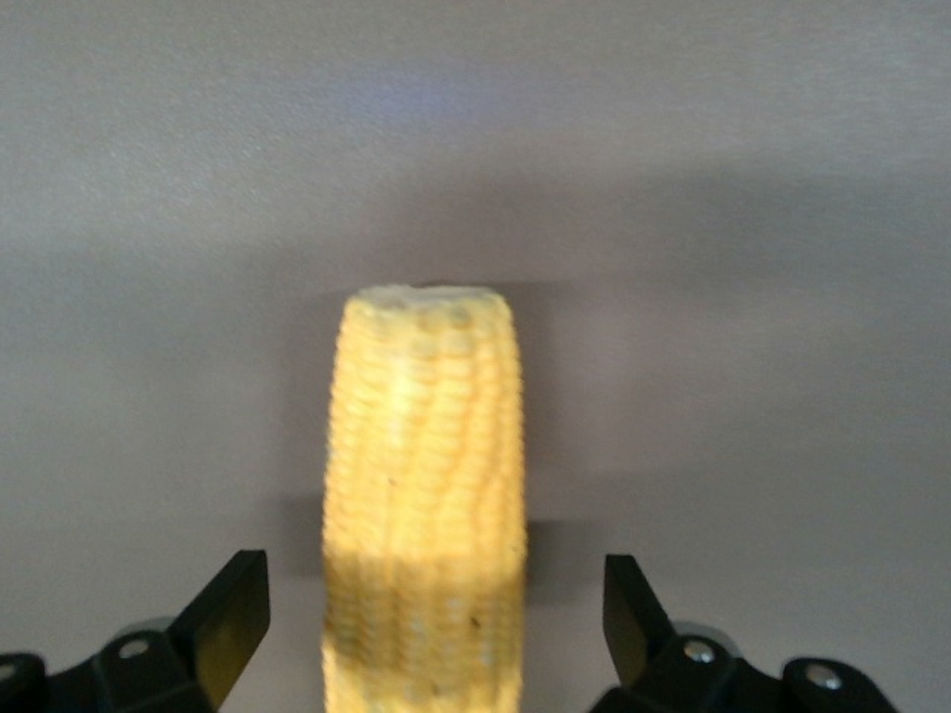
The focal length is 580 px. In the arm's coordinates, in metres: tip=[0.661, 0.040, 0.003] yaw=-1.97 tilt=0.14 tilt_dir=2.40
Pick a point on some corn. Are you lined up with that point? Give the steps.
Corn: pixel (424, 501)
Going straight down, the gripper lands at: (441, 568)
Error right in the picture ~ 0.002 m
Error up in the picture ~ 0.042 m
Picture right, in the arm's axes = (cos(yaw), sin(yaw)) = (cos(-1.97), sin(-1.97)) = (-0.389, -0.921)
Picture up, in the arm's axes = (-sin(yaw), cos(yaw)) = (0.921, -0.389)
Move = error right * picture right + error up * picture up = 0.002 * (-0.389, -0.921) + 0.042 * (0.921, -0.389) = (0.038, -0.018) m
Goal = tip + move = (0.661, 0.040) + (0.038, -0.018) = (0.699, 0.022) m
Distance to move = sqrt(0.038**2 + (-0.018)**2) = 0.042 m
Lined up (within 0.02 m)? 0.042 >= 0.02, so no
